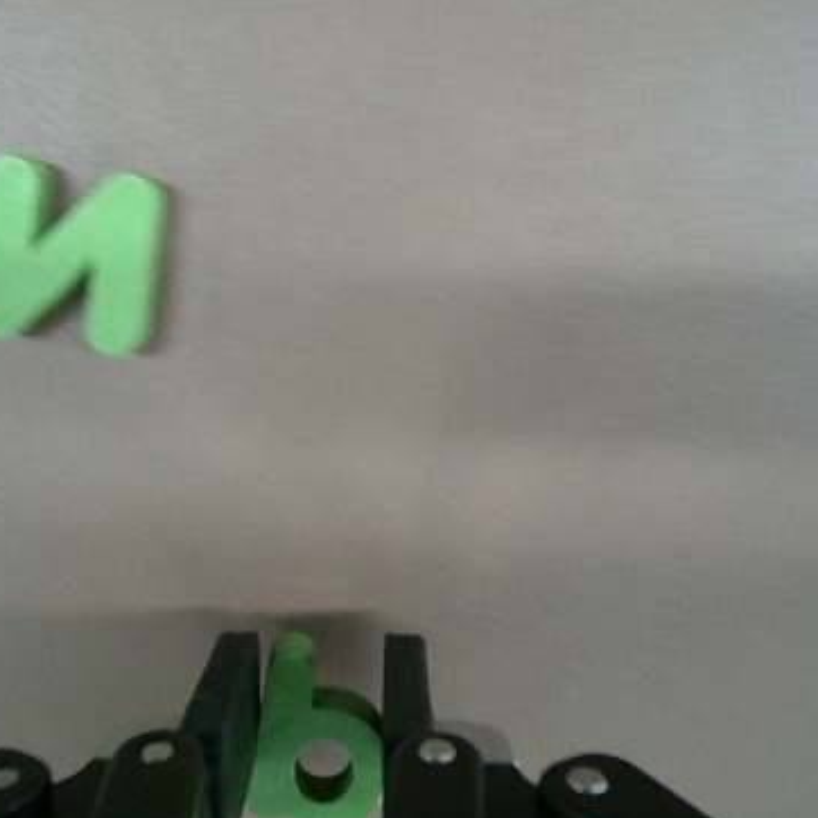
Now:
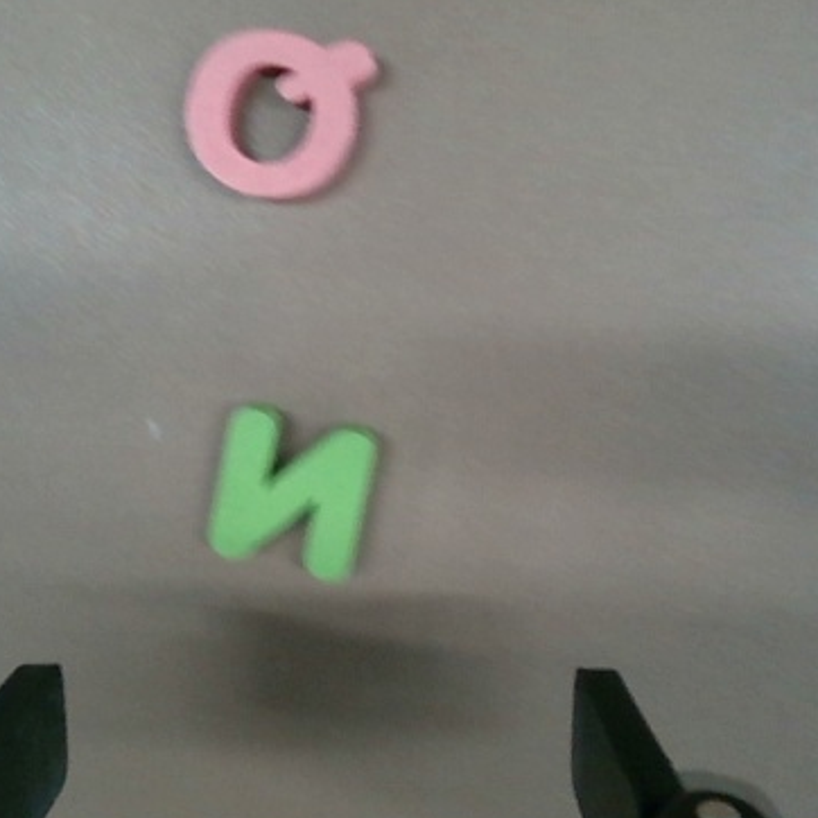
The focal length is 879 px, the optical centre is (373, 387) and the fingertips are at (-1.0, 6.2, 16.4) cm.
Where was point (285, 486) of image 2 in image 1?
[55, 246]
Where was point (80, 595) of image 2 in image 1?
out of view
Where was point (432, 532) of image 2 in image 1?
[245, 300]
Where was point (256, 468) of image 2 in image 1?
[20, 227]
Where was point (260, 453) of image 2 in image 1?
[23, 208]
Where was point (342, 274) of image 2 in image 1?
out of view
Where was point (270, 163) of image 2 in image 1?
out of view
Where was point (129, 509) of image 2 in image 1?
out of view
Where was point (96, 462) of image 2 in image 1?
out of view
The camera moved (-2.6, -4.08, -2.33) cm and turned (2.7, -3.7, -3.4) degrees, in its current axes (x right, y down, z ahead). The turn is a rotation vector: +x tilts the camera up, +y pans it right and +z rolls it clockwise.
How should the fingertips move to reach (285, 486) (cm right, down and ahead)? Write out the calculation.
In image 1: (55, 246)
Lens distortion: small
Corrected for the turn = (55, 246) rotated by (-2.7, 3.7, 3.4) degrees = (127, 274)
Parallax in y = 274 - 486 = -212 px
Pixels from centre = 274 - 387 = -113 px
Depth = (focal length · move down - pixels from centre · move ahead) / parallax = (879 · (-4.08) - (-113) · (-2.33)) / (-212) = (-3586.32 - 263.29) / (-212) = -3849.61 / (-212) = 18.2 cm
Right of the camera = (x - centre x) · depth / focal length = (285 - 373) · 18.2 / 879 = -1.8 cm
Down from the camera = (y - centre y) · depth / focal length = (486 - 387) · 18.2 / 879 = 2.0 cm
Offset = (right, down, depth) - fingertips = (-1.8, 2.0, 18.2) - (-1.0, 6.2, 16.4) = (-0.8, -4.2, 1.8) cm
Between the fingers? no
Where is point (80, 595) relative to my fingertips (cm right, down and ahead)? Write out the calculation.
In image 1: out of view, so can't triangulate
Depth ≈ 19.4 cm
Right of the camera = (x - centre x) · depth / focal length = (80 - 373) · 19.4 / 879 = -6.5 cm
Down from the camera = (y - centre y) · depth / focal length = (595 - 387) · 19.4 / 879 = 4.6 cm
Offset = (right, down, depth) - fingertips = (-6.5, 4.6, 19.4) - (-1.0, 6.2, 16.4) = (-5.5, -1.6, 3.0) cm
Between the fingers? no
